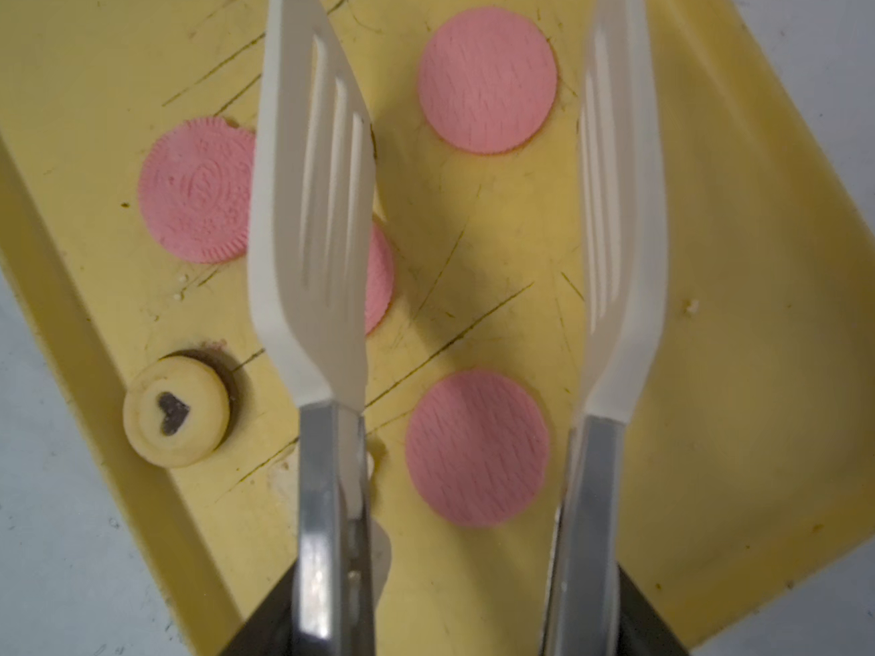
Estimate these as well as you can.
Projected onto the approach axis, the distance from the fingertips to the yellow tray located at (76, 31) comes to 4 inches.
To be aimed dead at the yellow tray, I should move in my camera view up.
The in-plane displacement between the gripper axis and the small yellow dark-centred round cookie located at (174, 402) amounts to 3 inches to the left and 0 inches up.
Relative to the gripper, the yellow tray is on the left.
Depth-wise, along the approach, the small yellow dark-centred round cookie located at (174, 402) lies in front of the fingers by 2 inches.
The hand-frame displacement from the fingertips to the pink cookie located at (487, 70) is 0 inches to the right, 4 inches up and 4 inches forward.
